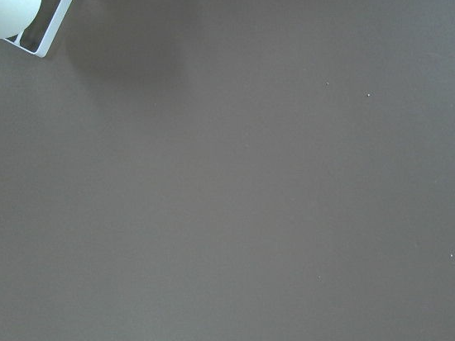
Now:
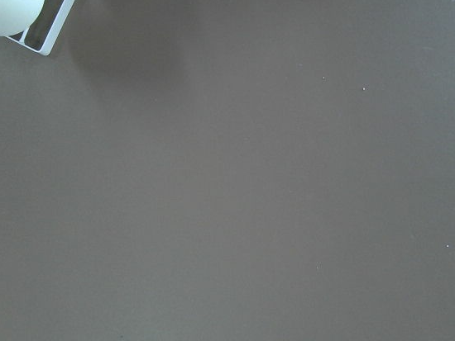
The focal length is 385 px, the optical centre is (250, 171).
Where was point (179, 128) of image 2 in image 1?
[180, 133]
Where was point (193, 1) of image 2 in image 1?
[194, 3]
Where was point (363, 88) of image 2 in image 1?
[368, 95]
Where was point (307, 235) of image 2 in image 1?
[309, 244]
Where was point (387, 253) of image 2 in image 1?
[390, 262]
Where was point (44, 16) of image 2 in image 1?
[40, 17]
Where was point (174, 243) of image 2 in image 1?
[174, 251]
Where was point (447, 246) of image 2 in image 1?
[451, 255]
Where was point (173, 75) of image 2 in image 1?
[173, 79]
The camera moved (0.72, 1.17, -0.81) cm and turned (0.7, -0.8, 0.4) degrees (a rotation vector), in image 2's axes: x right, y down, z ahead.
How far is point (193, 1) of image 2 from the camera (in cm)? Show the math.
In image 1: (194, 3)
Lens distortion: small
Without the rotation = (194, 3) rotated by (-0.7, 0.8, -0.4) degrees = (199, 9)
Disparity in y = 9 - 1 = 8 px, too small to triangulate
Depth by eye ~ 39.3 cm
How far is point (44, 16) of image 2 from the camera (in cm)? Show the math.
In image 1: (40, 17)
Lens distortion: small
Without the rotation = (40, 17) rotated by (-0.7, 0.8, -0.4) degrees = (47, 25)
Disparity in y = 25 - 16 = 9 px, too small to triangulate
Depth by eye ~ 39.1 cm
